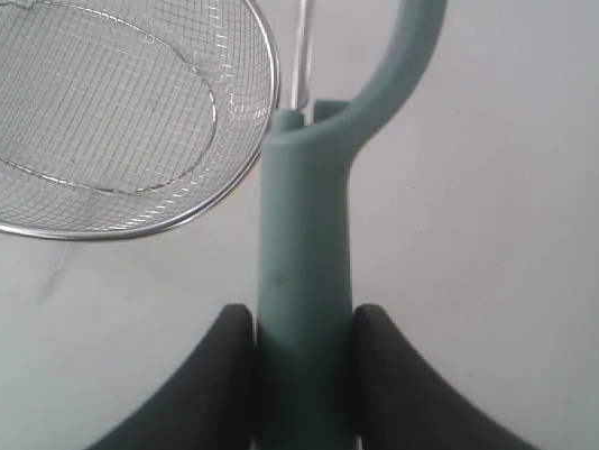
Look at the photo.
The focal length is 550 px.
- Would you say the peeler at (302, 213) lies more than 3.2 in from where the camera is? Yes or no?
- yes
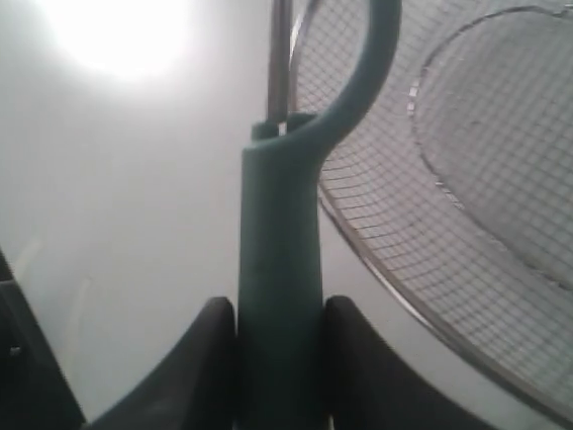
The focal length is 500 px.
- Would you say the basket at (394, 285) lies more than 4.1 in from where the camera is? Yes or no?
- yes
